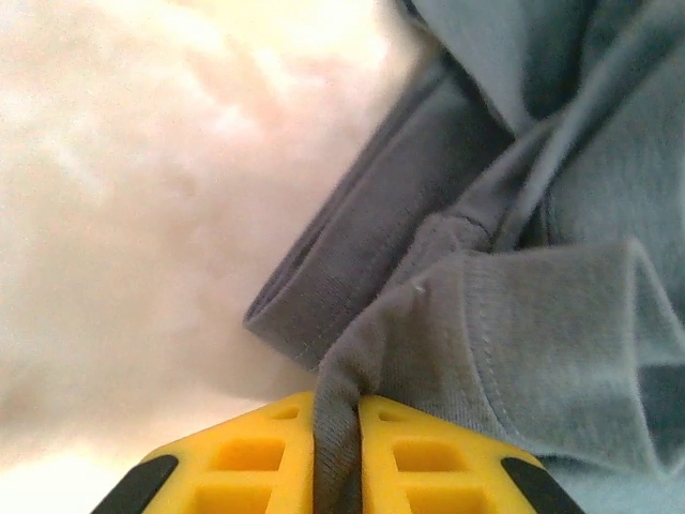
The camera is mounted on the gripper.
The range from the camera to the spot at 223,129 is 11.0 centimeters.
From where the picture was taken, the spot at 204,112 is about 10.9 centimeters away.
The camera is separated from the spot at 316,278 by 11.2 centimeters.
